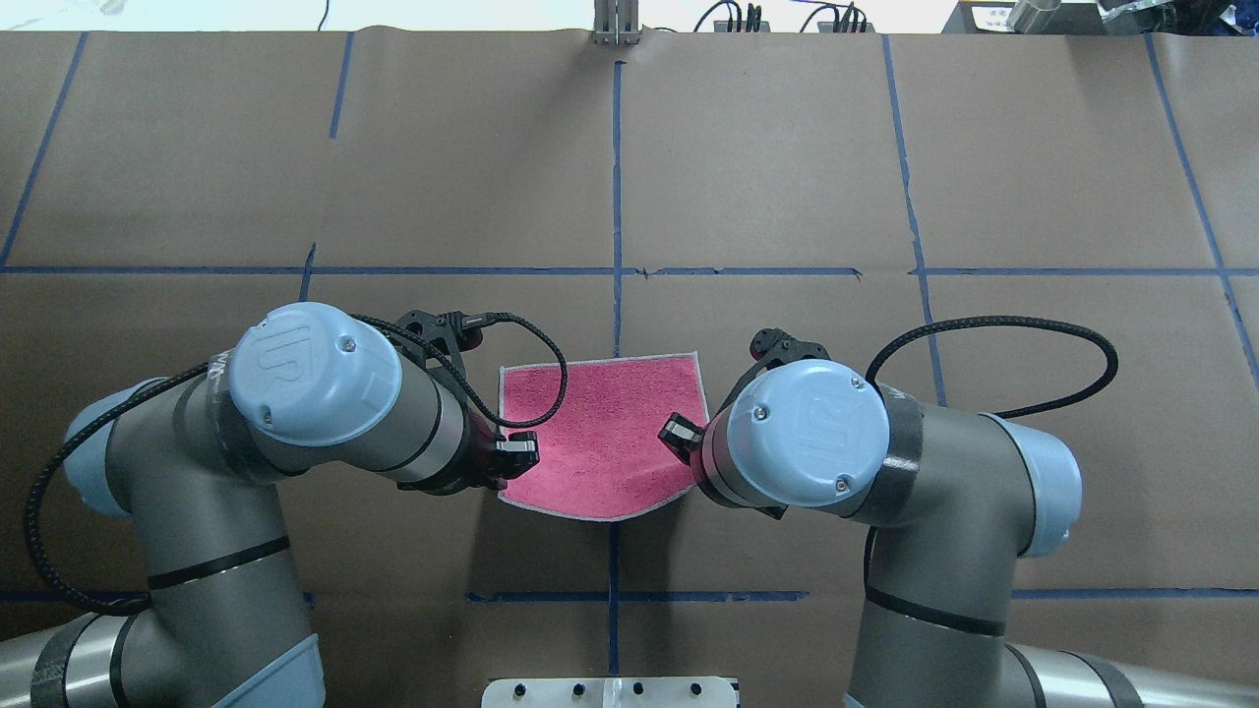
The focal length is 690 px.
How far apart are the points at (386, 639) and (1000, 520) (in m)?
0.63
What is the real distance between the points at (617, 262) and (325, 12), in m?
0.75
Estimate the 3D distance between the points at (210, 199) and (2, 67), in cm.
40.8
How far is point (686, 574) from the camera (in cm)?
76.2
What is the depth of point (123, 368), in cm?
84.6
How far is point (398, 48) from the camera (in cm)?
102.2
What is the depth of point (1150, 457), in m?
0.82
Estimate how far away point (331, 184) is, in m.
0.94
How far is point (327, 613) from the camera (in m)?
0.74
